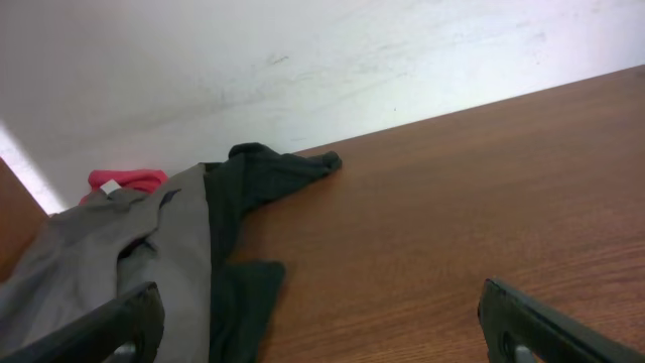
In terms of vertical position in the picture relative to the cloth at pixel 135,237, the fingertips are further down.
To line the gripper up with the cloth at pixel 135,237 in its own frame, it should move 18 cm left and 11 cm down.
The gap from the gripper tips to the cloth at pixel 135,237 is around 28 cm.
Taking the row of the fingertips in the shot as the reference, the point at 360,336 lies below it.
